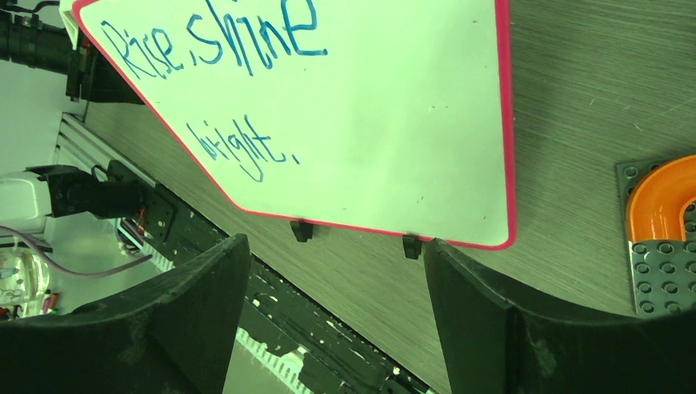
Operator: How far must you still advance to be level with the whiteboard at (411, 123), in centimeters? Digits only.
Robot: 11.6
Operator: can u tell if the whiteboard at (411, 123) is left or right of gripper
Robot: right
